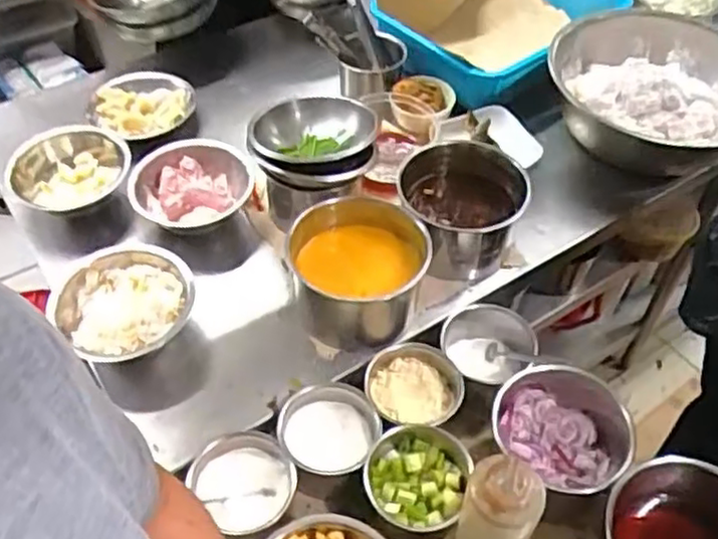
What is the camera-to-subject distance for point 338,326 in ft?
2.83

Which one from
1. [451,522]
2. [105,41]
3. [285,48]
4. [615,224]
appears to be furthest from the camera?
[105,41]

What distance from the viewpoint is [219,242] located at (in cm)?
98.7

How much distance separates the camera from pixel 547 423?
33.31 inches

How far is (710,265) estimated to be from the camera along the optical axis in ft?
2.96

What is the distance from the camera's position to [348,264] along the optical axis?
93.9cm

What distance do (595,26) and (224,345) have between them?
31.21 inches

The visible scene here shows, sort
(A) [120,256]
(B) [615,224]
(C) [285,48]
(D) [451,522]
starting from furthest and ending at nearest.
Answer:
(C) [285,48] → (B) [615,224] → (A) [120,256] → (D) [451,522]

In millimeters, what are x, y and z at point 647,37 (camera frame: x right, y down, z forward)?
(470, -378, 1178)

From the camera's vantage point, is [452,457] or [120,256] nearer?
[452,457]

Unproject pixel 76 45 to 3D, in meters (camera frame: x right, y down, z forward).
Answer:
(-0.778, -0.616, 1.993)

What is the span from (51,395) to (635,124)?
3.157 feet

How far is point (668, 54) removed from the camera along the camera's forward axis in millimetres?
1172

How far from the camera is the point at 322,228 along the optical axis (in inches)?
34.67

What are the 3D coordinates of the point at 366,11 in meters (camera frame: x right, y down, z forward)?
(0.012, -0.429, 1.204)

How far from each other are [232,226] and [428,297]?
0.922ft

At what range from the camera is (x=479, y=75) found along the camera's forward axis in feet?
3.65

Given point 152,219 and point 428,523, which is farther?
point 152,219

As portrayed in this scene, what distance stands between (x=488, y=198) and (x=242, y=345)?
1.308ft

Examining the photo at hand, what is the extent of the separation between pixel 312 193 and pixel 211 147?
0.653 feet

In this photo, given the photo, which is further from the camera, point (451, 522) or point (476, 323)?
point (476, 323)

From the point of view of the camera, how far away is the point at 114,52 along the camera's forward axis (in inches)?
74.04

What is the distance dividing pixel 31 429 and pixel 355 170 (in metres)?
0.69
